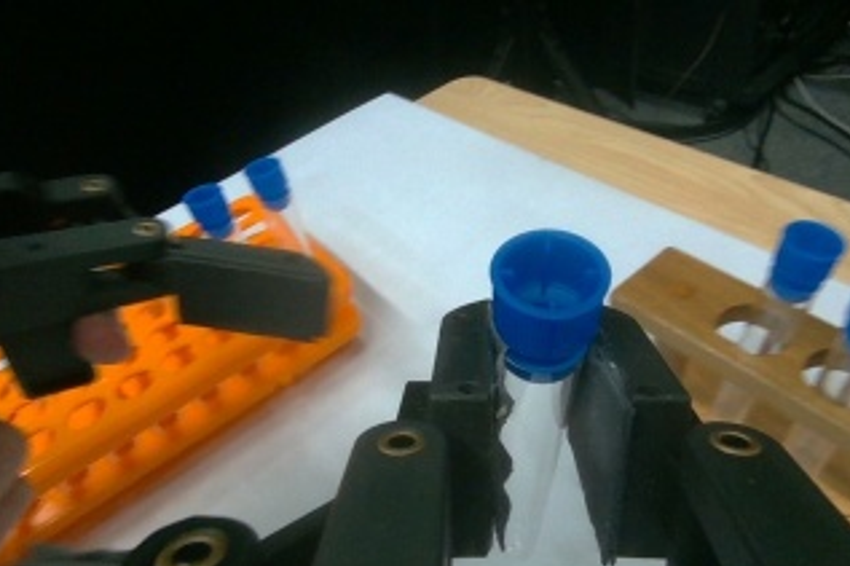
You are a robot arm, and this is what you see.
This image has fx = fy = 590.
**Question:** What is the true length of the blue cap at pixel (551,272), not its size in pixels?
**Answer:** 0.020m.

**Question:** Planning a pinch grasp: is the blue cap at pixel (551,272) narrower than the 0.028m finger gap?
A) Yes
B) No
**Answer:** A) Yes

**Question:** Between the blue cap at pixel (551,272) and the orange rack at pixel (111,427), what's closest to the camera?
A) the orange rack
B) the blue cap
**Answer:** B) the blue cap

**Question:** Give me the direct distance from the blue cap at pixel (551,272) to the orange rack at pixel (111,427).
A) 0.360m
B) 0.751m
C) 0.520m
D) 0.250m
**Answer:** D) 0.250m

